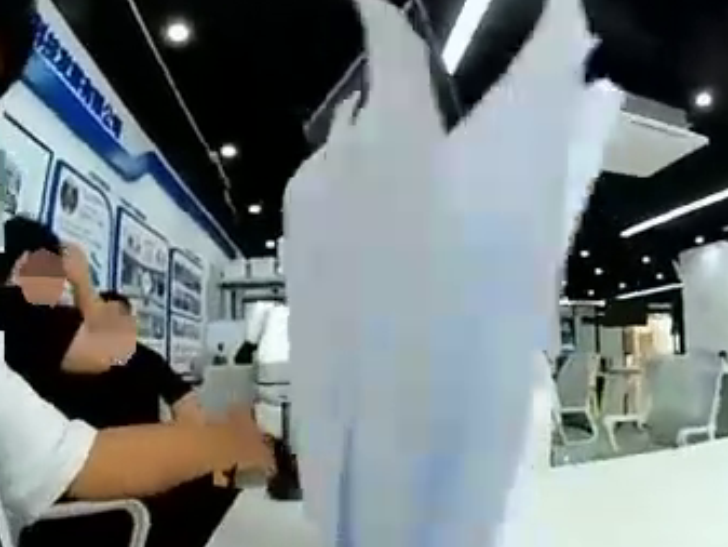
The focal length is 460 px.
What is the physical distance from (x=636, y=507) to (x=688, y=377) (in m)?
2.181

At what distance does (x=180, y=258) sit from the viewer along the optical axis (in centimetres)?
392.4

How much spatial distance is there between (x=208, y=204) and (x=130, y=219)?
6.054ft

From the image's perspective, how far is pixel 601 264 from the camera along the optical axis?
17.600 feet

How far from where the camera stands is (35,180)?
5.380ft

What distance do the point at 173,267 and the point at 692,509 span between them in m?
3.948

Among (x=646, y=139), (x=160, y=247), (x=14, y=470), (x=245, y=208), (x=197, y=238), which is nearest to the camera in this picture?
(x=14, y=470)

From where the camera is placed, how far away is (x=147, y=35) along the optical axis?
247.4 centimetres

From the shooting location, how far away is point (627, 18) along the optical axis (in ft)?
7.033

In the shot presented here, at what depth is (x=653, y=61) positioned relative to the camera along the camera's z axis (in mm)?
2448

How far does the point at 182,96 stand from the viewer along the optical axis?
3.311m

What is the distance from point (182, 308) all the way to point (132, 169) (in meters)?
1.542

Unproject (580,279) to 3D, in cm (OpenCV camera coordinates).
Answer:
(273.7, 0.5, 534.4)

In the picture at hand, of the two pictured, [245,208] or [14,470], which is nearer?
[14,470]

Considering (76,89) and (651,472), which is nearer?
(651,472)

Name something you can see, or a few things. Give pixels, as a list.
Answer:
- papers (428, 394)

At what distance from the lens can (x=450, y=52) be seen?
2.318 m

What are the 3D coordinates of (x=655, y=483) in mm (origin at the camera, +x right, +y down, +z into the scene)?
(396, 268, 472)
